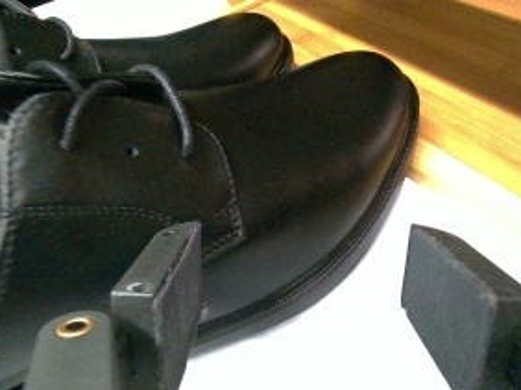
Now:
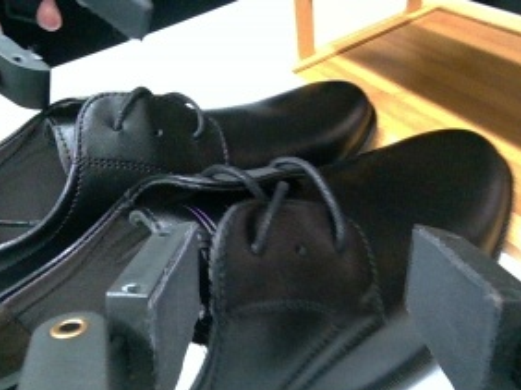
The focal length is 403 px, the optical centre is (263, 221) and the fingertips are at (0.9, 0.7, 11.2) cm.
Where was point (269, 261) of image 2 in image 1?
[85, 160]
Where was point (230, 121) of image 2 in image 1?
[109, 47]
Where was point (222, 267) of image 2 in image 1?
[14, 158]
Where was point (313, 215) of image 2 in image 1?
[150, 117]
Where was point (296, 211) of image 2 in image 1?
[126, 110]
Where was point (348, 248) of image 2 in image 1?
[199, 157]
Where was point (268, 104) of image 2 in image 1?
[166, 35]
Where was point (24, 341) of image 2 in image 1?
out of view
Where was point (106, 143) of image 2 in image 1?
out of view
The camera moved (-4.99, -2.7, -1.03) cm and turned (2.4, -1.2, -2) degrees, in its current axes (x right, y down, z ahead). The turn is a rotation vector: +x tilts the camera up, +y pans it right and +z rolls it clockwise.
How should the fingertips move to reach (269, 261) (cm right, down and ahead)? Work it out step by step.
In image 1: (85, 160)
Lens distortion: small
Without the rotation = (85, 160) rotated by (-2.4, 1.2, 2) degrees = (98, 172)
Disparity in x = 98 - 269 = -171 px
Pixels from centre = 98 - 263 = -165 px
Depth = (focal length * move right - pixels from centre * move ahead) / disparity = (403 * (-4.99) - (-165) * (-1.03)) / (-171) = (-2010.97 - 169.95) / (-171) = -2180.92 / (-171) = 12.8 cm
Right of the camera = (x - centre x) * depth / focal length = (269 - 263) * 12.8 / 403 = 0.2 cm
Down from the camera = (y - centre y) * depth / focal length = (261 - 221) * 12.8 / 403 = 1.3 cm
Offset = (right, down, depth) - fingertips = (0.2, 1.3, 12.8) - (0.9, 0.7, 11.2) = (-0.7, 0.6, 1.6) cm
Is that point where the fingertips would close? maybe
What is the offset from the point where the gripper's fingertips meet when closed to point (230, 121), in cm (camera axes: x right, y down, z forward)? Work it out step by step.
In image 1: (109, 47)
Lens distortion: small
Without the rotation = (109, 47) rotated by (-2.4, 1.2, 2) degrees = (127, 63)
Disparity in x = 127 - 230 = -103 px
Pixels from centre = 127 - 263 = -136 px
Depth = (focal length * move right - pixels from centre * move ahead) / disparity = (403 * (-4.99) - (-136) * (-1.03)) / (-103) = (-2010.97 - 140.08) / (-103) = -2151.05 / (-103) = 20.9 cm
Right of the camera = (x - centre x) * depth / focal length = (230 - 263) * 20.9 / 403 = -1.7 cm
Down from the camera = (y - centre y) * depth / focal length = (121 - 221) * 20.9 / 403 = -5.2 cm
Offset = (right, down, depth) - fingertips = (-1.7, -5.2, 20.9) - (0.9, 0.7, 11.2) = (-2.6, -5.9, 9.7) cm
Is that point where the fingertips would close? no
